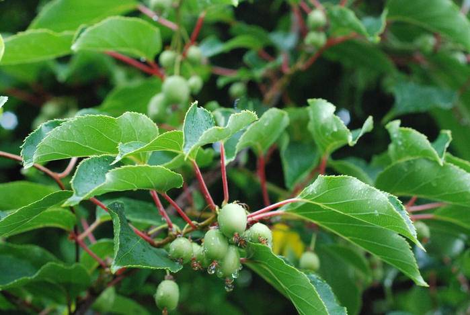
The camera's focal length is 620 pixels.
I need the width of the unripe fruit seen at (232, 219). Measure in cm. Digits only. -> 1.8
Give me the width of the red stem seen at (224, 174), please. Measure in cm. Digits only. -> 0.3
